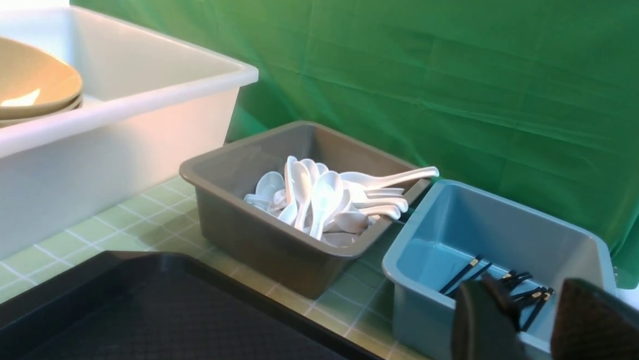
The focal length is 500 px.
the surface at x=598, y=125 camera depth = 59.3 cm
more remote of the surface at x=489, y=133 and the surface at x=59, y=132 = the surface at x=489, y=133
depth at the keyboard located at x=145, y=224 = not in this picture
blue box (x, y) = x=496, y=236
